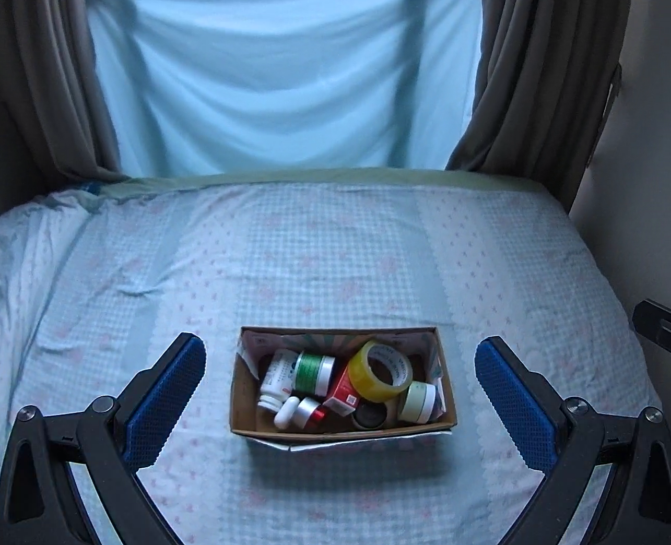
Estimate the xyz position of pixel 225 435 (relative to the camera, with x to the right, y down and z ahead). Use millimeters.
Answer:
(-172, 258, 438)

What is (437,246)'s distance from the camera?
2.234ft

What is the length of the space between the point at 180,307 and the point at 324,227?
354 mm

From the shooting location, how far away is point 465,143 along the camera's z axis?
84.1cm

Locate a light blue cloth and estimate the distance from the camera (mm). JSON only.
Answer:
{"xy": [279, 73], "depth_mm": 806}

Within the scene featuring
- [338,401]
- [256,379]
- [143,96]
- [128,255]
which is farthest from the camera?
[143,96]

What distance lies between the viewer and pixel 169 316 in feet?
1.86

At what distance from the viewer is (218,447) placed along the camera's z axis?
424mm

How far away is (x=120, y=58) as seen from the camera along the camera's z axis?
2.238ft

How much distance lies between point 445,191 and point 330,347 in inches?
20.85

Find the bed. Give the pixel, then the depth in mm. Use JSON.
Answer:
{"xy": [525, 261], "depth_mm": 652}

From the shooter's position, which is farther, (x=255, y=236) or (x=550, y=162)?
(x=550, y=162)

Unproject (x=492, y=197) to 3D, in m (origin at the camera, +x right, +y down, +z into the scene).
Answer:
(0.425, -0.197, 0.778)

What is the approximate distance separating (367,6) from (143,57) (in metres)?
0.70

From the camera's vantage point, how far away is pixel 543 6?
0.43 m

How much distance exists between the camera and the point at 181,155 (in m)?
1.00

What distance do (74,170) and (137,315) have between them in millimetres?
624

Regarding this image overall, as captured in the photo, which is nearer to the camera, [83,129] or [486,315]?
[486,315]

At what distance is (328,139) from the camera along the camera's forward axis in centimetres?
99.0
